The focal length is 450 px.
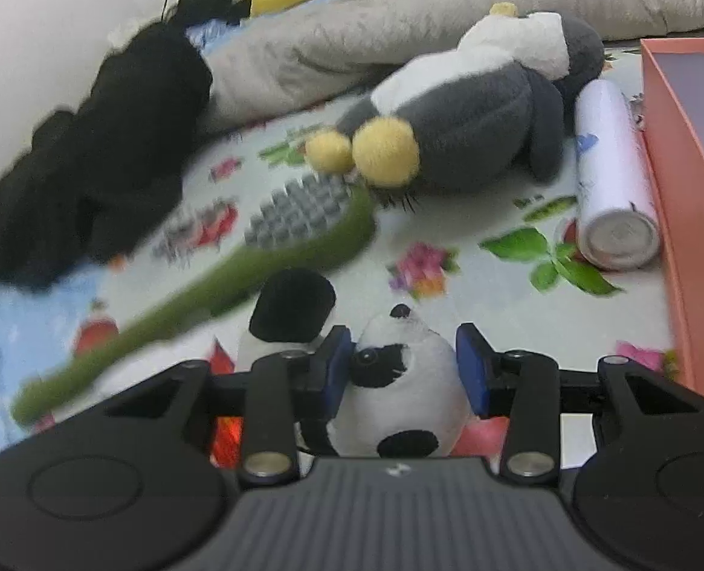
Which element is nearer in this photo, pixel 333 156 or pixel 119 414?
pixel 119 414

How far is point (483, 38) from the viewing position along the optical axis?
0.359 meters

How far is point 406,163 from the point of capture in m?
0.296

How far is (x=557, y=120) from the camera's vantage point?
1.119 feet

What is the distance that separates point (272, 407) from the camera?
7.8 cm

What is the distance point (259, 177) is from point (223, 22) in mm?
1357

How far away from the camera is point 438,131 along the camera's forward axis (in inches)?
11.34

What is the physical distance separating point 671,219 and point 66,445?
30.5 centimetres

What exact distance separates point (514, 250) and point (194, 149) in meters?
0.550

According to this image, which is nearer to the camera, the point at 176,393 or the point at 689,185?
the point at 176,393

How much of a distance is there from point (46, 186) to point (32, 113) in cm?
106.4

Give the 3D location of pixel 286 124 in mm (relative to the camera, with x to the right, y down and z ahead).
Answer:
(-99, -230, 611)

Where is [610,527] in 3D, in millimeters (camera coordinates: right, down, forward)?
(30, 31, 42)

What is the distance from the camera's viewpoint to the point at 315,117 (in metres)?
0.595

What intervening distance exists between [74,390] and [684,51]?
61.1 centimetres

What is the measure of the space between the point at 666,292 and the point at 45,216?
0.698 meters

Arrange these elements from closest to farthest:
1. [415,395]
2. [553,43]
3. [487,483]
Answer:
[487,483]
[415,395]
[553,43]

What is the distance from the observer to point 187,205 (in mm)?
547

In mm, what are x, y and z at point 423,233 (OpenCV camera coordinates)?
(60, -43, 367)

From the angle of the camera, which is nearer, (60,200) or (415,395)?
(415,395)

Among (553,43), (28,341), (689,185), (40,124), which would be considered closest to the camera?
(689,185)

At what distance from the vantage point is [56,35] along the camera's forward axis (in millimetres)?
1223

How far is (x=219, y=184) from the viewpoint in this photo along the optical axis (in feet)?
1.817
